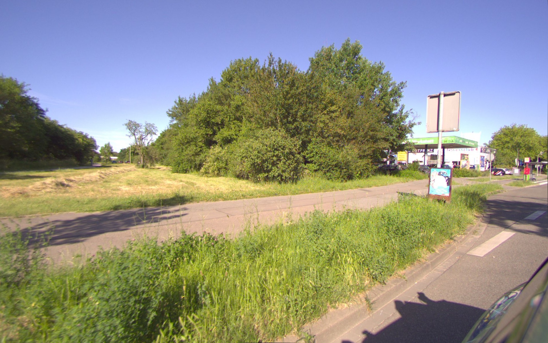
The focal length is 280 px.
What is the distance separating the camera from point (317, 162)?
17476 mm

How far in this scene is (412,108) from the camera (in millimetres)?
25325

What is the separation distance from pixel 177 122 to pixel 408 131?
26.4m

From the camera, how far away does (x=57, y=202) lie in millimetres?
7431

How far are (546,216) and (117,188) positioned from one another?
49.6 feet

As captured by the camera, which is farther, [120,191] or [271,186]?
[271,186]

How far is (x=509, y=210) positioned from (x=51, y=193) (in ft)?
52.9

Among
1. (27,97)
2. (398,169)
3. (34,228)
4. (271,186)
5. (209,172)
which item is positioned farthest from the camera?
(27,97)

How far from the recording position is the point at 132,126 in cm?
4614

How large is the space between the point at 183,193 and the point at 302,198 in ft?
14.3

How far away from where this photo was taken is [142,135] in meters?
47.0

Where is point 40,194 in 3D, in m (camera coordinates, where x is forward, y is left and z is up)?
(9.29, 7.55, -0.82)

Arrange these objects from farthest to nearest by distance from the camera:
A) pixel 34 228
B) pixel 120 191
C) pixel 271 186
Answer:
pixel 271 186
pixel 120 191
pixel 34 228

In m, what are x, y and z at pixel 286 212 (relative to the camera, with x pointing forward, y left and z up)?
(7.96, -0.44, -1.20)

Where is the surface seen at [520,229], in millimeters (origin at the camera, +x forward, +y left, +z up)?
(7179, -6333, -1485)

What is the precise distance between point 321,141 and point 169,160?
20614mm

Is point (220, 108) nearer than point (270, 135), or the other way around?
point (270, 135)

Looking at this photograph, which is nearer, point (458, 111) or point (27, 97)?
point (458, 111)

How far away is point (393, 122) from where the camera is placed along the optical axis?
91.0 feet

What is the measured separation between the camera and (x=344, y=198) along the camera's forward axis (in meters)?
11.4

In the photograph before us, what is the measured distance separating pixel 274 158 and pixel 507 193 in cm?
1598

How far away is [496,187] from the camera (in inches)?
794

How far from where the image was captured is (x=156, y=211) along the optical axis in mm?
7218
